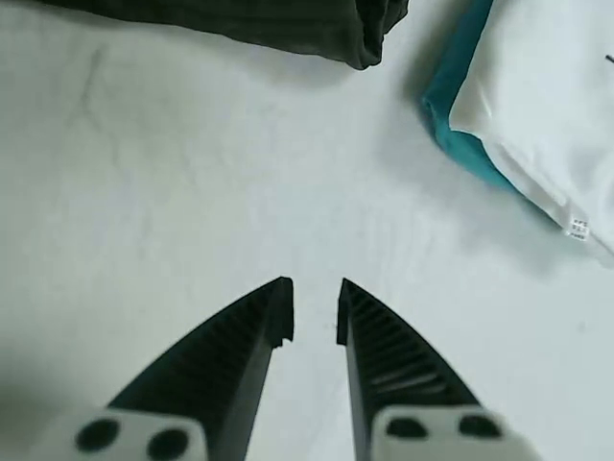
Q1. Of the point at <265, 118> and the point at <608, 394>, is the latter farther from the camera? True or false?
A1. True

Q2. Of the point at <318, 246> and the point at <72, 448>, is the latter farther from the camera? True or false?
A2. False

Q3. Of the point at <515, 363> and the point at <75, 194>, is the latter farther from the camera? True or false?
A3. False

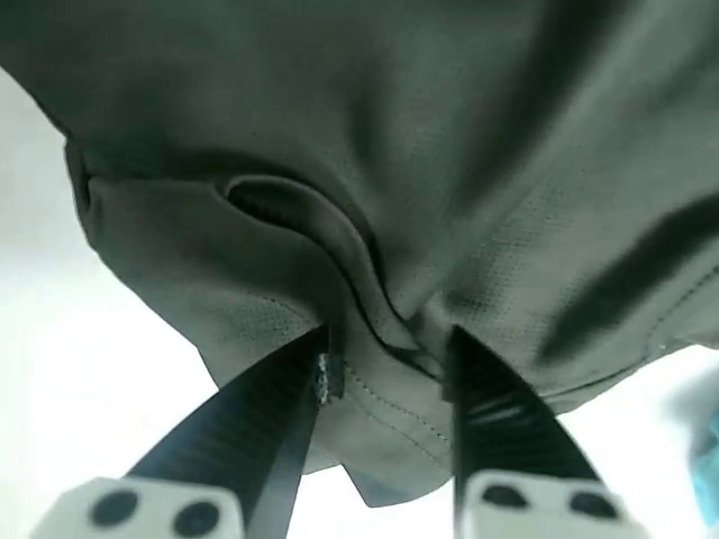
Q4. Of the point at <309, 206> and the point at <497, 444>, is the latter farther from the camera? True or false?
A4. False

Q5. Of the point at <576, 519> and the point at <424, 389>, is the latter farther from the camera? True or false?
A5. True

